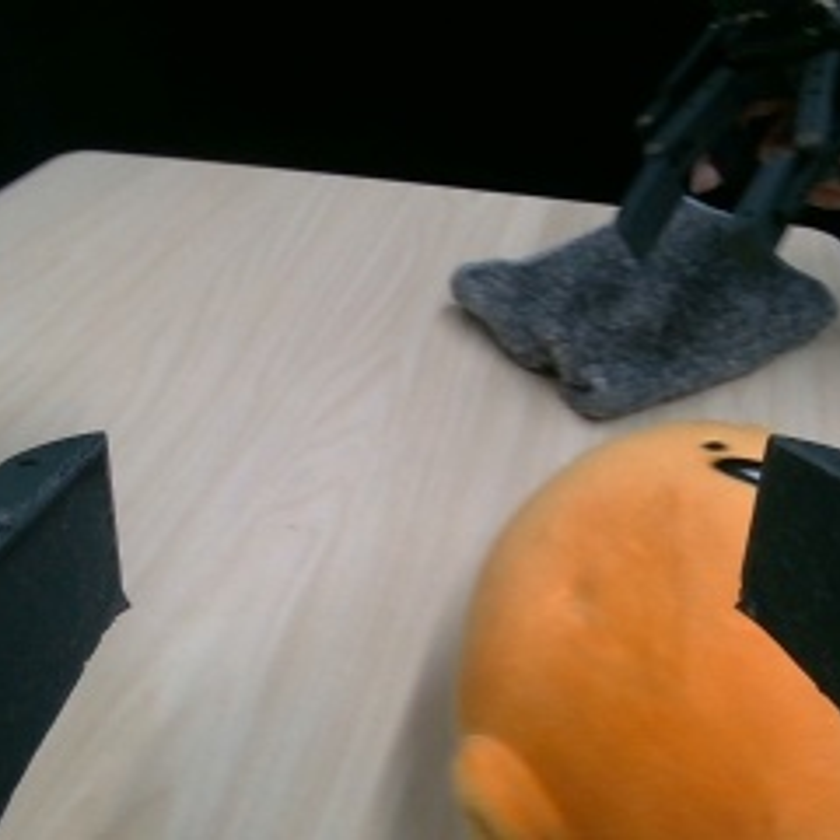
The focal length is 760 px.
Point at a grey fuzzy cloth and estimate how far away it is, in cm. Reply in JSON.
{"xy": [645, 327], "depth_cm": 36.5}
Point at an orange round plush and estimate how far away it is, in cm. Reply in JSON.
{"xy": [649, 726], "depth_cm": 15.2}
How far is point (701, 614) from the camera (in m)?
0.160
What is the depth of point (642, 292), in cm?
37.9
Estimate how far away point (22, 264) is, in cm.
49.8
